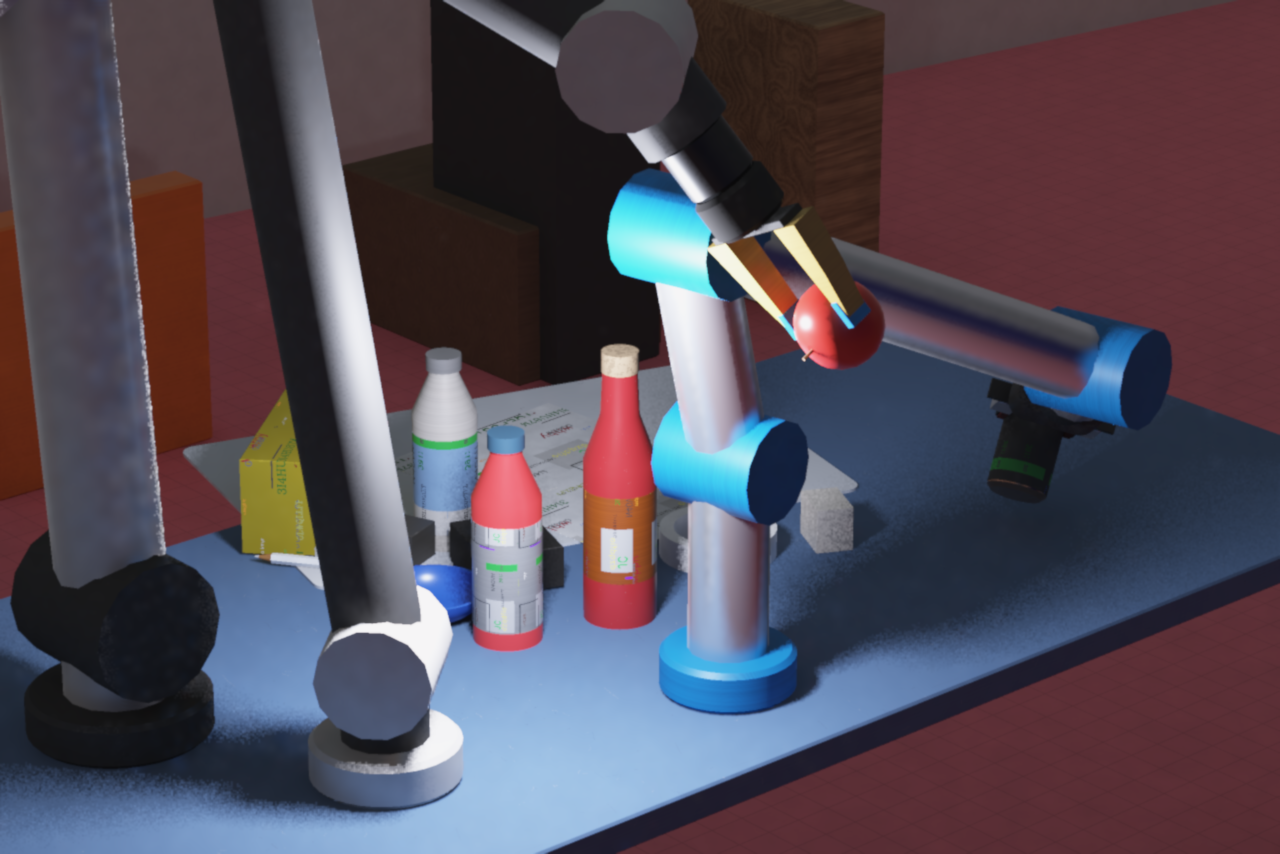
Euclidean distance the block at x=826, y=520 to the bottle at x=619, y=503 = 0.25 m
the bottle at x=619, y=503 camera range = 3.10 m
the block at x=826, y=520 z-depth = 3.28 m
